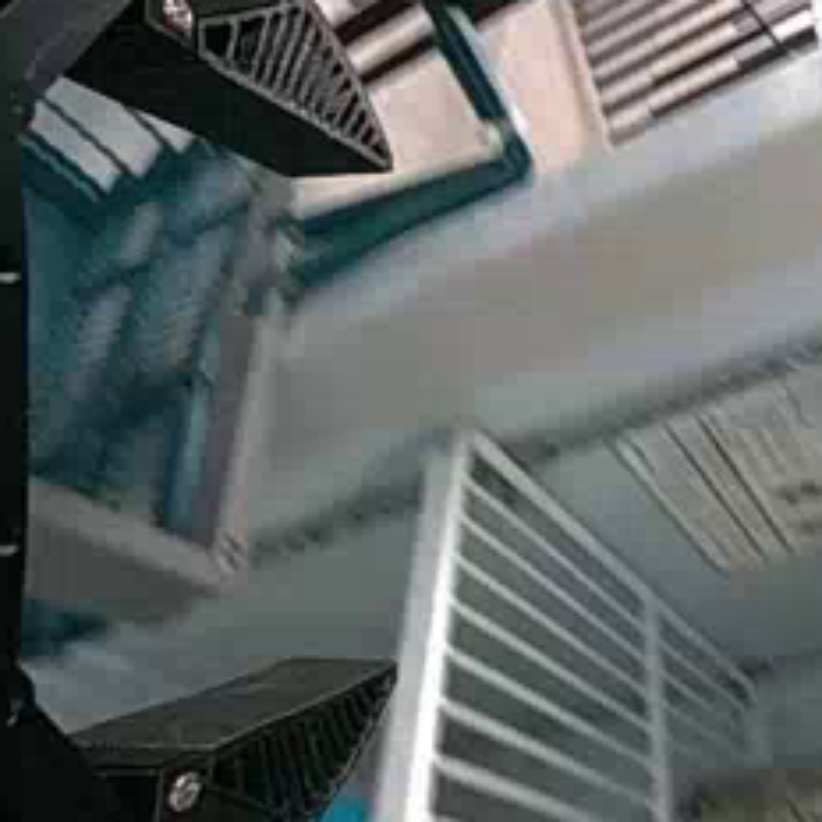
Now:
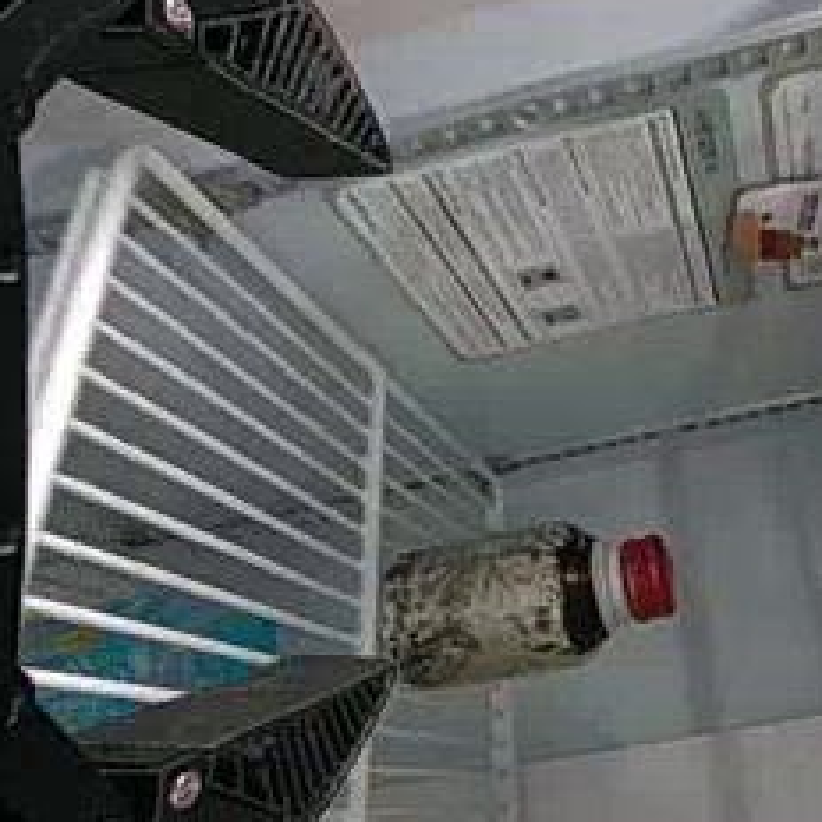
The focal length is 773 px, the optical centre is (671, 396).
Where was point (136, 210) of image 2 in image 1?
[468, 490]
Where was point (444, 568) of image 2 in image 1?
[738, 808]
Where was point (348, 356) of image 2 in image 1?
[626, 586]
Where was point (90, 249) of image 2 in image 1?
[444, 537]
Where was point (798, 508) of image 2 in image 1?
out of view
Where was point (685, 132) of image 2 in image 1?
out of view
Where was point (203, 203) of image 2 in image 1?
[514, 471]
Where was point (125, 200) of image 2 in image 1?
[463, 484]
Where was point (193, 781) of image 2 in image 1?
on the gripper
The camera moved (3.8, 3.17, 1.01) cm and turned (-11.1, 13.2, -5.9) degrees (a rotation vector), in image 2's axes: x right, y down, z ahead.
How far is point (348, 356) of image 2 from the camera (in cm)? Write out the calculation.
In image 1: (626, 586)
Lens distortion: small
With the camera's turn undone = (626, 586) rotated by (11.1, -13.2, 5.9) degrees = (433, 422)
Disparity in x = 433 - 348 = 85 px
Pixels from centre = 433 - 671 = -238 px
Depth = (focal length * move right - pixels from centre * move ahead) / disparity = (773 * 3.8 - (-238) * 1.01) / 85 = (2937.4 - (-240.38)) / 85 = 3177.78 / 85 = 37.4 cm
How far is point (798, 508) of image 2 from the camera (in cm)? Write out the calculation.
In image 1: out of view, so can't triangulate
Estimated depth: about 50.9 cm
